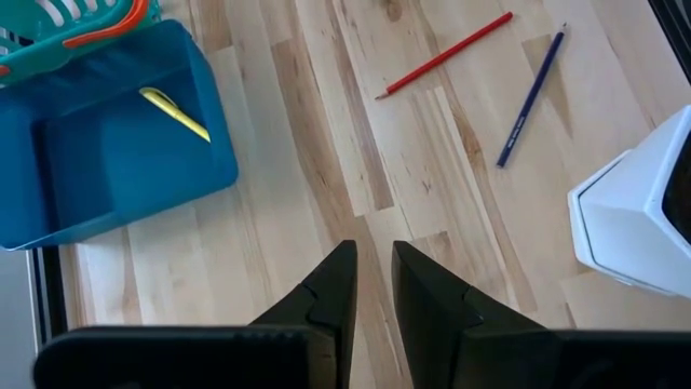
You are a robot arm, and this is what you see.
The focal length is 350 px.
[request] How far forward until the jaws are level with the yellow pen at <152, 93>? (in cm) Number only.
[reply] 35
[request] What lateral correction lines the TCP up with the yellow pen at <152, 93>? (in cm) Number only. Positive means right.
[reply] -25
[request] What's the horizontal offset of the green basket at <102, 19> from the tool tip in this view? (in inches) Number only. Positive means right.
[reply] -10
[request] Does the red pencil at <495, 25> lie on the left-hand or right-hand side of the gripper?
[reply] right
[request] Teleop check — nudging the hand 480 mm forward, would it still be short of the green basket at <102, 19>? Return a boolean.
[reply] False
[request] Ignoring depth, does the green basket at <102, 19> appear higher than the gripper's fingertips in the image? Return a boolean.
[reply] True
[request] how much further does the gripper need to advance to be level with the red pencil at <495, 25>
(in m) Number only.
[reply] 0.34
